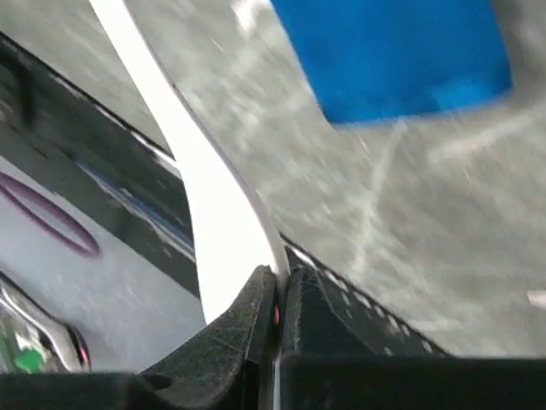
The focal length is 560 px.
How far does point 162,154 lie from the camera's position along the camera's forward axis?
0.335 meters

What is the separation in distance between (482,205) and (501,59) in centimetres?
8.3

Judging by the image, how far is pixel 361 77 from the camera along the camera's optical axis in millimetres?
187

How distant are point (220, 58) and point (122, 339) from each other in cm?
38.6

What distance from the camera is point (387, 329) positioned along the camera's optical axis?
12.33 inches

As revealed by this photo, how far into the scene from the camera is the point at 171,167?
1.102 ft

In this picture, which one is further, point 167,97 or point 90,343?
point 90,343

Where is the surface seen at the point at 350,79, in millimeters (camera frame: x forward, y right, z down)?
(192, 27, -44)

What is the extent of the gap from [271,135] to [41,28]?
15.8cm

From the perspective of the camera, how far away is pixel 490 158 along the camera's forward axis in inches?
8.30

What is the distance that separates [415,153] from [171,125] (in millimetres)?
120

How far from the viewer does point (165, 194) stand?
0.359 meters

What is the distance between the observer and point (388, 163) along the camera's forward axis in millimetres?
241

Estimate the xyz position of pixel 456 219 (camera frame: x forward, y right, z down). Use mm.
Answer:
(238, 80, 6)

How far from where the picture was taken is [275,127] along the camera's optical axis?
26.7cm

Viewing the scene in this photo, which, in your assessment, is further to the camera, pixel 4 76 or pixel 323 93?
pixel 4 76

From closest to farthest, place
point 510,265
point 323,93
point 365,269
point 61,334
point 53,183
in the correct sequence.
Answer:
point 323,93, point 510,265, point 365,269, point 53,183, point 61,334

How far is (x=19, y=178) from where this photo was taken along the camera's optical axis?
0.467 meters

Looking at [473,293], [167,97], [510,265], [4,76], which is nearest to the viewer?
[167,97]

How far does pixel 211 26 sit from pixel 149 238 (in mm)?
189

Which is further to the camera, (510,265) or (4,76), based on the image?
(4,76)

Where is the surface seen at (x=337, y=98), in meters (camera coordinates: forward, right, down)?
(0.203, 0.024, -0.039)

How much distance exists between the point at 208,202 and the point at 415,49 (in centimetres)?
7.7
